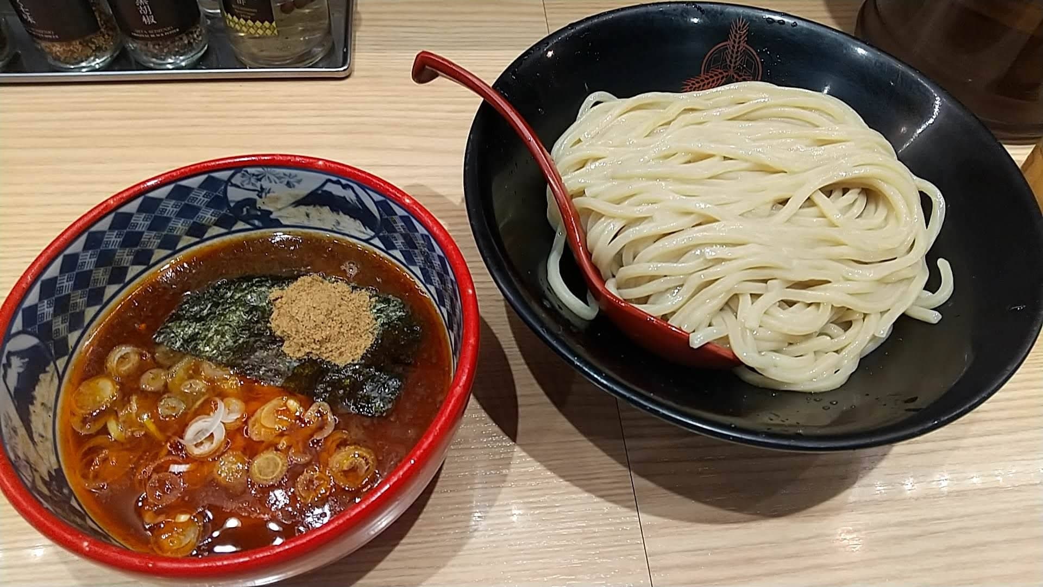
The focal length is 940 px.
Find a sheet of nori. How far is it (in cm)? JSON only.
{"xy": [263, 355], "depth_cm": 33.2}
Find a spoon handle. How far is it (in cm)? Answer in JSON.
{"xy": [532, 143], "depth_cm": 35.9}
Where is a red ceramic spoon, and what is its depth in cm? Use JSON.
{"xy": [576, 236], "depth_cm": 35.9}
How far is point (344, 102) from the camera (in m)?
0.465
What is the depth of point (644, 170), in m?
0.379
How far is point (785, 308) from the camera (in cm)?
35.9
